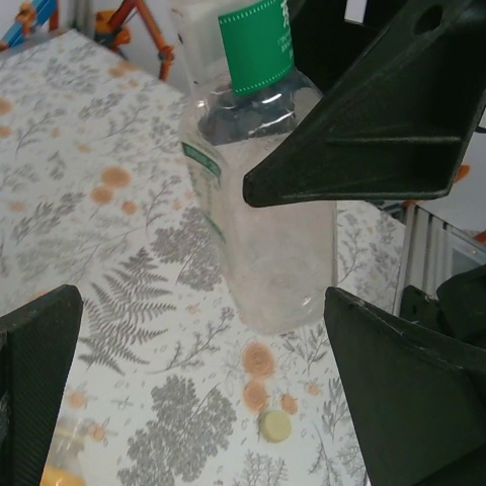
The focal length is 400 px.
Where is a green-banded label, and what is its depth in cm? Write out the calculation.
Position in the image: (256, 32)
Opposite edges: (226, 53), (290, 39)
Apparent size = √((290 - 226)² + (53 - 39)²) = 66 px
True size ≈ 2.3 cm
Distance = focal length × true size / apparent size = 400 × 2.3 / 66 = 13.9 cm
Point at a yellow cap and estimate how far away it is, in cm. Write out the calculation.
Position in the image: (274, 422)
Opposite edges: (259, 426), (291, 426)
Apparent size = 291 - 259 = 32 px
True size ≈ 3.4 cm
Distance = focal length × true size / apparent size = 400 × 3.4 / 32 = 42.5 cm
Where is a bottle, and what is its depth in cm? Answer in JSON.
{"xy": [249, 98], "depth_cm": 14.3}
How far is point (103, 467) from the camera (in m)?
0.342
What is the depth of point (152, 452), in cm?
36.0
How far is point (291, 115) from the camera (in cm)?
14.7
